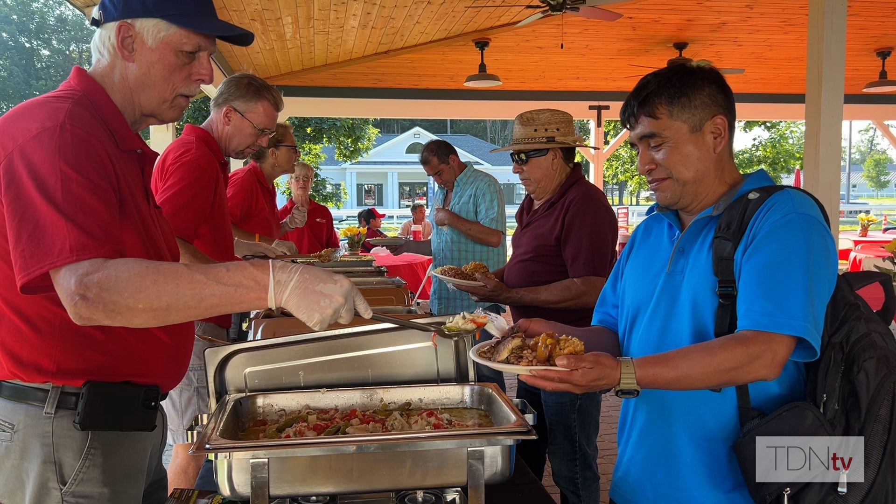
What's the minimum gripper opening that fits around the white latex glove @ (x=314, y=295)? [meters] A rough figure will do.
0.10 meters

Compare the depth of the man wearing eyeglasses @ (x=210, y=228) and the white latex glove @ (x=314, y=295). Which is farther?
the man wearing eyeglasses

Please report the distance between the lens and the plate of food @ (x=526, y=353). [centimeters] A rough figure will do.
176 centimeters

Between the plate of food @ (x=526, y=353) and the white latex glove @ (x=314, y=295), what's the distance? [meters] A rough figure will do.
0.45 meters

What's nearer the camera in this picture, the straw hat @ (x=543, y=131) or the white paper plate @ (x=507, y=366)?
the white paper plate

